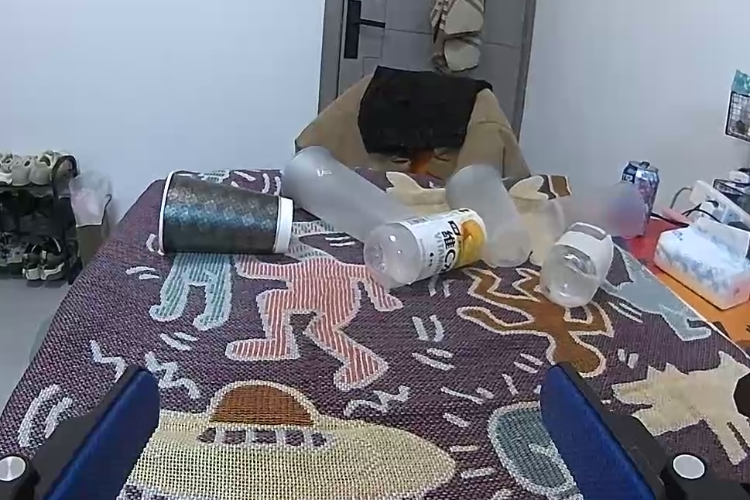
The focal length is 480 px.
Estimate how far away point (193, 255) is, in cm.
49.9
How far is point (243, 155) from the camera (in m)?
1.901
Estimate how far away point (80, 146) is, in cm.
176.5
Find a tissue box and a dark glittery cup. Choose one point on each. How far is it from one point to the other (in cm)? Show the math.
Tissue box: pixel (705, 254), depth ≈ 49.4 cm
Dark glittery cup: pixel (202, 216), depth ≈ 46.5 cm
Difference across the image ≈ 61.7 cm
Depth difference = 49.4 - 46.5 = 2.9 cm
Straight-line distance = √(difference across the image² + depth difference²) = √(61.7² + 2.9²) = 61.8 cm
